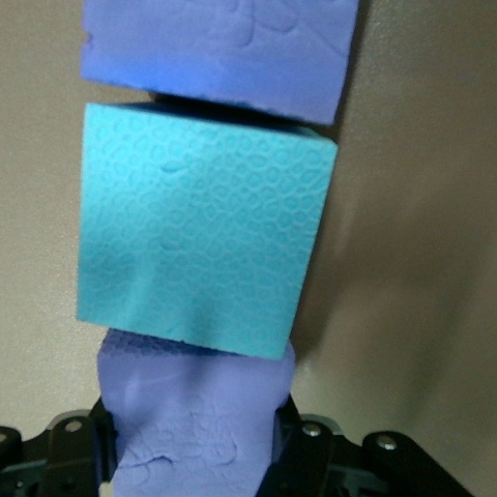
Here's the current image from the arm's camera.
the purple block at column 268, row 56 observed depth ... 9 centimetres.
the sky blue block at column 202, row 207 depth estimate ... 10 centimetres.
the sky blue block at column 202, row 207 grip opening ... 6 centimetres.
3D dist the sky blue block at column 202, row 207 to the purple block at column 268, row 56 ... 4 centimetres.
